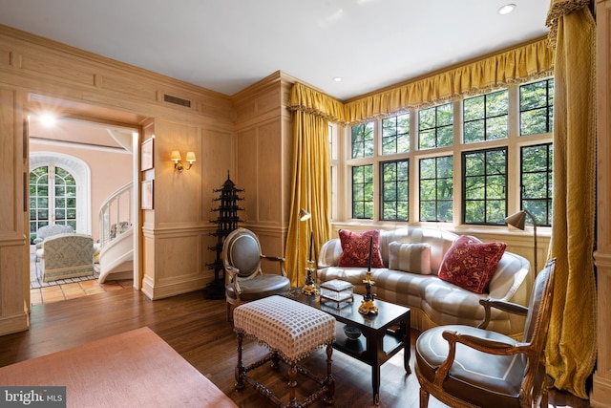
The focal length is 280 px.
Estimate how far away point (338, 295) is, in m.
2.334
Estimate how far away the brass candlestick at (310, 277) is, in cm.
254.5
